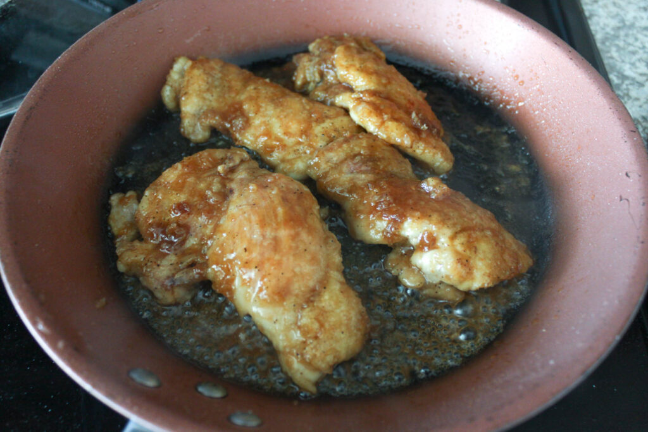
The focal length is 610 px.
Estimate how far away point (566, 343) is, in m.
0.22
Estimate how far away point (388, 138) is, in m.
0.29
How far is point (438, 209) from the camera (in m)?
0.26
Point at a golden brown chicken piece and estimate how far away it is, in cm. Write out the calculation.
Location: (382, 197)
Edge pixels: (195, 68), (509, 277)
Span in the image = √((509 - 195)² + (277 - 68)²) = 377 px
Actual span ≈ 16.5 cm
Depth = focal length · actual span / span in the image = 610 · 16.5 / 377 = 26.7 cm
